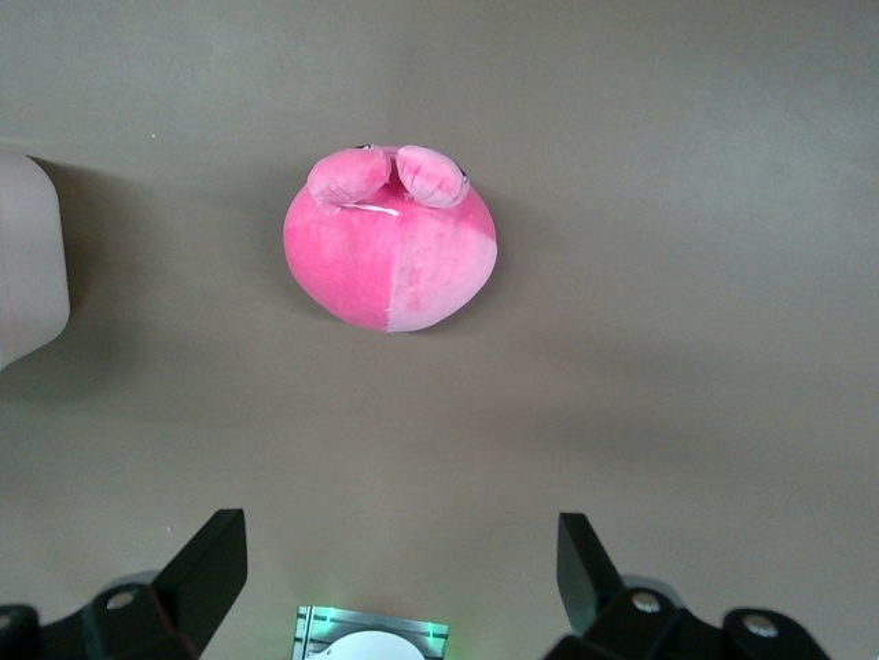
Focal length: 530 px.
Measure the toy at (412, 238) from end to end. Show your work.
Real size ≈ 18.3 cm
Opposite edges: (283, 235), (494, 241)
Size in pixels = √((494 - 283)² + (241 - 235)²) = 211 px
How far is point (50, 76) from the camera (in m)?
0.50
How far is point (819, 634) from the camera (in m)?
0.69
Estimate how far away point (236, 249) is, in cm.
54.8
